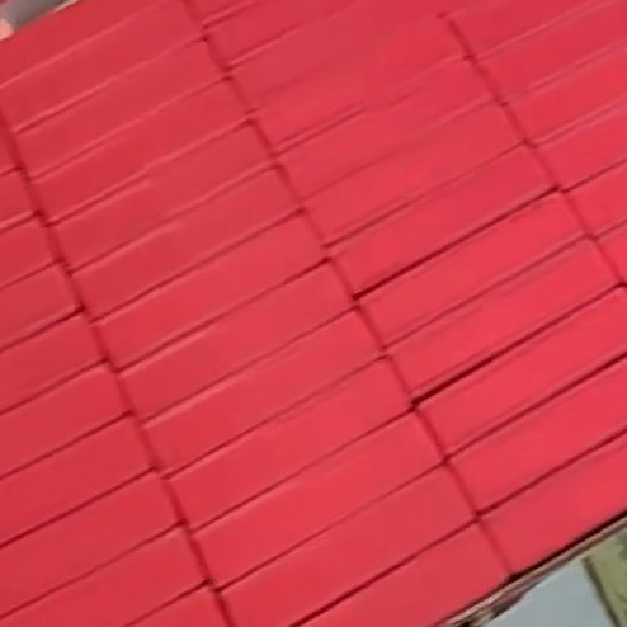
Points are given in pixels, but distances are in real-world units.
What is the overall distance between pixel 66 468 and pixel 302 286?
10.9cm

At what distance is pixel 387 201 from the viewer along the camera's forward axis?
0.347 m

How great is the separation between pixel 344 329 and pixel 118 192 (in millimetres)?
107

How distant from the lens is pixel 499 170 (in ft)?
1.137

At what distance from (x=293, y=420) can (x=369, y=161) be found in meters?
0.107

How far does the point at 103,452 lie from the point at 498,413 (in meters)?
0.143

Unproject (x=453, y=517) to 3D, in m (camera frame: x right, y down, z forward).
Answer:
(0.049, 0.071, 0.312)

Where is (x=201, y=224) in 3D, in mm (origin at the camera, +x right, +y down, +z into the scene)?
(-44, -35, 349)

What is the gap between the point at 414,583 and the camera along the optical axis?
0.307m

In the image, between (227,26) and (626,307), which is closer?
(626,307)

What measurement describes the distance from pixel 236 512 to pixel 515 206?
156mm

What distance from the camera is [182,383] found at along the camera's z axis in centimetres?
33.1

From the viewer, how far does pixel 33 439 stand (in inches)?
12.90

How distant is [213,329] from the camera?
1.103ft

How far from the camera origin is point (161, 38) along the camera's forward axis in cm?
37.2

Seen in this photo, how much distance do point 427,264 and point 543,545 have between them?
0.109m

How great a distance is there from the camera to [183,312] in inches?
13.35

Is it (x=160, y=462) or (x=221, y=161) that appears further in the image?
(x=221, y=161)

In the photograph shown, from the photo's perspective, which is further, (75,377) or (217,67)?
(217,67)

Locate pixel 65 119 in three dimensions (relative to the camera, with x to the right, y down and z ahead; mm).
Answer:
(-102, -79, 363)

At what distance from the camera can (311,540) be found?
313 mm
